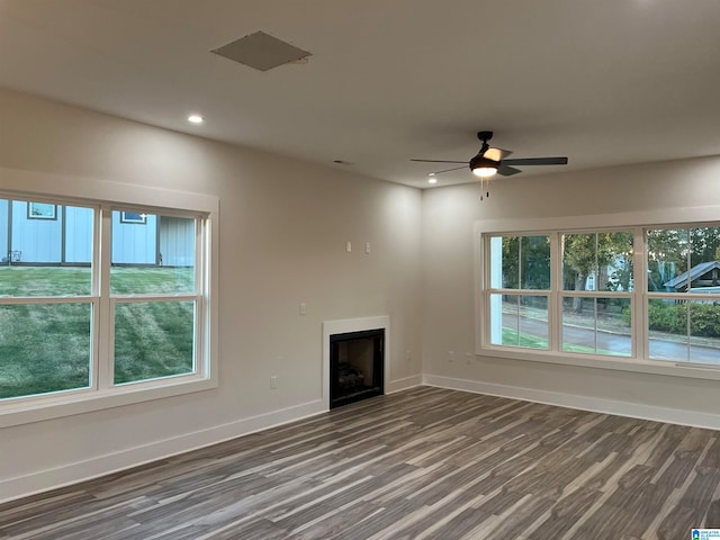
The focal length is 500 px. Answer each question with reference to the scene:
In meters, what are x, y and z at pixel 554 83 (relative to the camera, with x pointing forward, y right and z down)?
(3.29, 1.27, -1.21)

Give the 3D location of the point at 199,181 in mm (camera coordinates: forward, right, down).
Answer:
(4543, -1443, -795)

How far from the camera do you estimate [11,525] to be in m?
3.04

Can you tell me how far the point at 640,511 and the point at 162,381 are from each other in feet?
12.2

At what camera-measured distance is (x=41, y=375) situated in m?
3.68

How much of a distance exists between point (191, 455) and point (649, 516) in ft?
11.3

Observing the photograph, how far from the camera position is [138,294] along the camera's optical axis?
4.23 meters

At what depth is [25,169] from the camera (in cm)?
349

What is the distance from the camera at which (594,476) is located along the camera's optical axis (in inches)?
153

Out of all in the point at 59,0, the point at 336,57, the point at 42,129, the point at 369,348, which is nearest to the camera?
the point at 59,0

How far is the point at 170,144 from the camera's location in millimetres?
4336

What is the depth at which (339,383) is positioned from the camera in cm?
619

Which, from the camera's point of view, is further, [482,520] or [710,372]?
[710,372]

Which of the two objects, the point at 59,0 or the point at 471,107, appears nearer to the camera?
the point at 59,0

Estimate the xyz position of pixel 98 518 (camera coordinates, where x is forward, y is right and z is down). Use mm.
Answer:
(3162, -1639, 1555)

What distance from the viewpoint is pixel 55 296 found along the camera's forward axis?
3.75 metres

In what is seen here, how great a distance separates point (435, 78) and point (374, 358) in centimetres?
410

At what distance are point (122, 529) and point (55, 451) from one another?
0.99 m

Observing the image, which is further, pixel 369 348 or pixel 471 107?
pixel 369 348

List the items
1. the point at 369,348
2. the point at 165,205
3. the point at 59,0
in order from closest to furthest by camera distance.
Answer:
1. the point at 59,0
2. the point at 165,205
3. the point at 369,348

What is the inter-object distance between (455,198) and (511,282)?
136 cm

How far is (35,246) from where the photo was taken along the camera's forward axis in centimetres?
369

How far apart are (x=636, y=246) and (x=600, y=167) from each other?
38.8 inches
